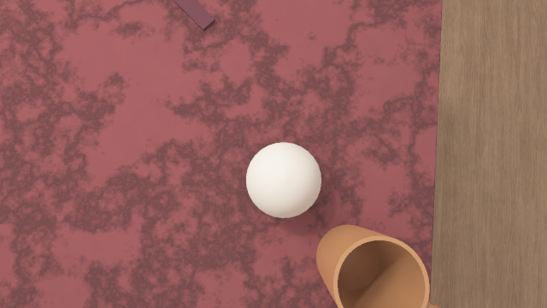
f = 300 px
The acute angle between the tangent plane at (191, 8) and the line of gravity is 90 degrees.
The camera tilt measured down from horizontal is 83 degrees.
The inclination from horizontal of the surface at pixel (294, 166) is 21 degrees.
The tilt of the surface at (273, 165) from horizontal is 25 degrees.
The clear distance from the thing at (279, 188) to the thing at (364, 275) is 4 cm.
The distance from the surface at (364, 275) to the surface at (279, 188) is 14 cm.
